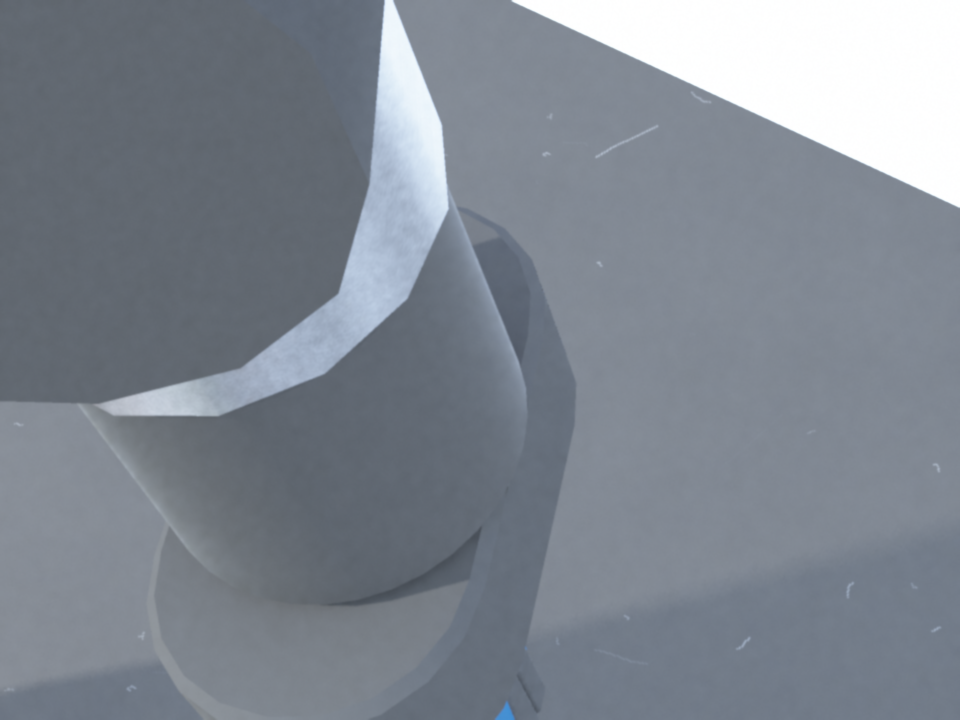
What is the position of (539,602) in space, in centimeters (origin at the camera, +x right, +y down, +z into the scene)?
(2.1, 8.4, 70.2)

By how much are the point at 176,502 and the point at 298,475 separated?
2.4 cm

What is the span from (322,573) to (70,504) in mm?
434

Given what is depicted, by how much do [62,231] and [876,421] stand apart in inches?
22.36

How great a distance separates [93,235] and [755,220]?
1.983 feet

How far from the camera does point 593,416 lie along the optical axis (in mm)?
744

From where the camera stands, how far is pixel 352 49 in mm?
198

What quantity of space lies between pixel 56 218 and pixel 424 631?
125 mm

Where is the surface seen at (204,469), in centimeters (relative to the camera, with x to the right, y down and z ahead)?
(-3.8, 1.5, 28.2)

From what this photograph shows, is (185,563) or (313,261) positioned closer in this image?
(313,261)

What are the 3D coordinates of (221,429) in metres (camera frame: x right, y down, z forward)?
(-0.035, 0.009, 0.272)

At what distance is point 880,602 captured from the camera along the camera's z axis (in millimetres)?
703

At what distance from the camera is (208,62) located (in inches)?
7.30

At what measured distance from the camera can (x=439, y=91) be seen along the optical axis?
82.9 centimetres

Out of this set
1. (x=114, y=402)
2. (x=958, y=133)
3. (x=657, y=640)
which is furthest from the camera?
(x=958, y=133)

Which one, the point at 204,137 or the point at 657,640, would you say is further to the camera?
the point at 657,640

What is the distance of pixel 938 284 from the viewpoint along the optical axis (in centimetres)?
77.7

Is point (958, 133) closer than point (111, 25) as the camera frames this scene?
No

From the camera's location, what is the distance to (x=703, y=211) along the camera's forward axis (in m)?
0.80

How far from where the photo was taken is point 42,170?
200 mm

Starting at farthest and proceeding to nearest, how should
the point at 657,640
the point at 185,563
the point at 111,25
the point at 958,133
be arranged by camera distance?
the point at 958,133
the point at 657,640
the point at 185,563
the point at 111,25

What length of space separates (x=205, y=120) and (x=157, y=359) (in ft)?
0.14

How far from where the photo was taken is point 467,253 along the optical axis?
295 mm
